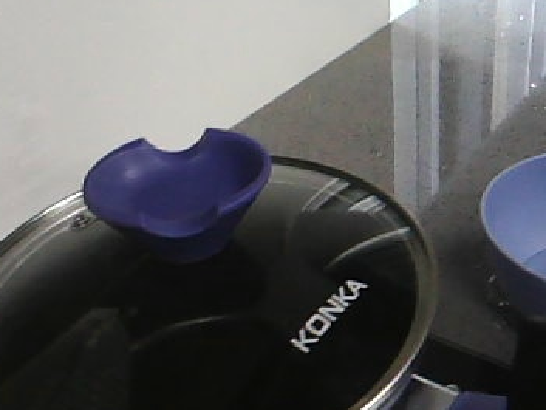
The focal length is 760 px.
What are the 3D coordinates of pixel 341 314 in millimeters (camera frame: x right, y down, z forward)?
(21, 34, 239)

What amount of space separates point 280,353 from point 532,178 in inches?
11.33

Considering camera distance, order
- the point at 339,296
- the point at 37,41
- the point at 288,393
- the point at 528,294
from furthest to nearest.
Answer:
1. the point at 37,41
2. the point at 528,294
3. the point at 339,296
4. the point at 288,393

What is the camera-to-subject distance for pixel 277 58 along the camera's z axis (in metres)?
0.706

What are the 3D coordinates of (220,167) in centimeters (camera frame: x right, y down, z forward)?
(-1.8, -1.3, 26.5)

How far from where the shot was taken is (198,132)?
64.6 cm

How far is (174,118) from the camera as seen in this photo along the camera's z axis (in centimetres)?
61.5

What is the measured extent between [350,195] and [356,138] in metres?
0.350

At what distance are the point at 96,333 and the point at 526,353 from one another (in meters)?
0.058

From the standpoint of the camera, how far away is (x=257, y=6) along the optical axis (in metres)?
0.659

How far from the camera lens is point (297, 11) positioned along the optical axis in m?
0.708

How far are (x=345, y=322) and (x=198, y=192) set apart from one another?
2.65 inches

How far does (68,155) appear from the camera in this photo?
0.543 m

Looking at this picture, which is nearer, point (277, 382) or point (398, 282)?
point (277, 382)

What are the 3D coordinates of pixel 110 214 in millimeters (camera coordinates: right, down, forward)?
(-49, 3, 235)

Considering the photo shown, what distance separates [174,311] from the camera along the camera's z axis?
24.6 centimetres

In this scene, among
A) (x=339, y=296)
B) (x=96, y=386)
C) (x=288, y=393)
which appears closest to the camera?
(x=96, y=386)

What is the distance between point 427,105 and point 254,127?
0.158 meters

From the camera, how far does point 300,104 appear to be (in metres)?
0.702

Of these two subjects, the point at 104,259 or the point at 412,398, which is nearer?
the point at 412,398

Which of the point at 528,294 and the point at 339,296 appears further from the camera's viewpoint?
the point at 528,294

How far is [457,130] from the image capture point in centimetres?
63.9

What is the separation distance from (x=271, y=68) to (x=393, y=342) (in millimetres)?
500
